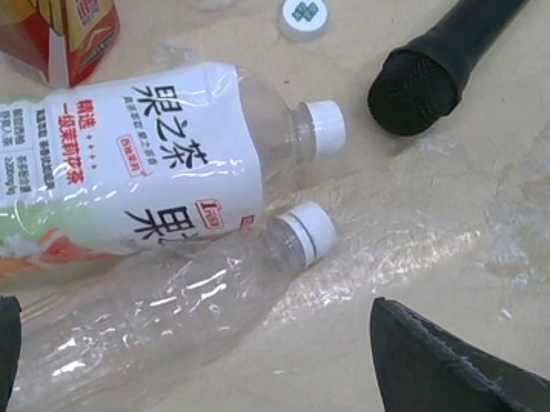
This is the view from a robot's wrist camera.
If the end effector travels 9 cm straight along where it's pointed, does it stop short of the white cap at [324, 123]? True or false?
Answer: true
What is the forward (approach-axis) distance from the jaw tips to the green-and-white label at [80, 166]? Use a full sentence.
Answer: The axial distance from the jaws to the green-and-white label at [80, 166] is 11.5 cm.
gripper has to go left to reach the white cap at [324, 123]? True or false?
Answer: false
